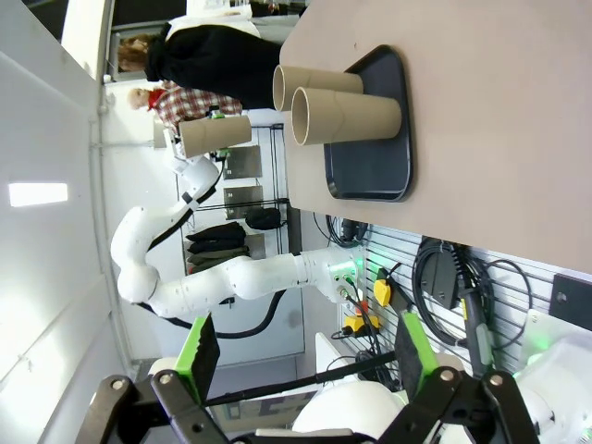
What's the camera depth reading for the spot at pixel (30,161)? -> 2.10 m
Measure how far the spot at pixel (30,161) and the spot at pixel (154,127) are from each other. -> 2.07 m
Out of the spot at pixel (514,413) and the spot at pixel (85,392), which one is the farther away? -> The spot at pixel (85,392)
Give me the range from the camera to the spot at pixel (50,260). -> 2.40 m
How much deeper does the spot at pixel (206,262) sit in the image than the spot at pixel (373,217)? -> 3.35 m
camera to the spot at pixel (154,127) distance pls -> 3.99 m
